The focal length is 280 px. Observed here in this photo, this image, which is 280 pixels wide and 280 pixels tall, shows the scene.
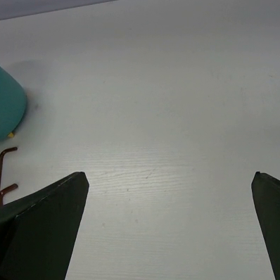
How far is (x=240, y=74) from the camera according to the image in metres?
0.460

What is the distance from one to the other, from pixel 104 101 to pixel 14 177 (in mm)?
209

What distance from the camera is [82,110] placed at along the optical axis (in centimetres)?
52.7

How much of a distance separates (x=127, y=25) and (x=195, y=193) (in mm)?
379

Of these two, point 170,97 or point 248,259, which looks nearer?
point 248,259

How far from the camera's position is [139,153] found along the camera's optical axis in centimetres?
45.8

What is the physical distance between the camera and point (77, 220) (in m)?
0.139

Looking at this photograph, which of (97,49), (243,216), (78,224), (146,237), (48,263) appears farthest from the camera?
(97,49)

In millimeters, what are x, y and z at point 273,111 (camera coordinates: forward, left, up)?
(419, -211, 45)

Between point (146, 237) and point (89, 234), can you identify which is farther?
point (89, 234)

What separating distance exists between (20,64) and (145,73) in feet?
0.951

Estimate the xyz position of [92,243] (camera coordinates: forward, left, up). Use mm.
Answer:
(424, 70, -155)

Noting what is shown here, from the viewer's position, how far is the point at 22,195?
19.40 inches

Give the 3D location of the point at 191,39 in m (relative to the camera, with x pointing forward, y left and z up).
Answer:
(0.521, -0.098, 0.193)

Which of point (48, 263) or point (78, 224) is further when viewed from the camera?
point (78, 224)

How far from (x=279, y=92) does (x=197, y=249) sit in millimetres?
276

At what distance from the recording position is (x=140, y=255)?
1.299 feet

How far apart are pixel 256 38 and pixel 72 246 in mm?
483

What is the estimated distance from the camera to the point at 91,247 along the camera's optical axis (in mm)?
422

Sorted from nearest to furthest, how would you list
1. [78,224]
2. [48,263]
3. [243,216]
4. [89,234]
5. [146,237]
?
[48,263] < [78,224] < [243,216] < [146,237] < [89,234]

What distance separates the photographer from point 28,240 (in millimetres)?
93

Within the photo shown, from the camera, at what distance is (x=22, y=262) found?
0.090m

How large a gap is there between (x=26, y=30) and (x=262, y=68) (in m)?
0.533
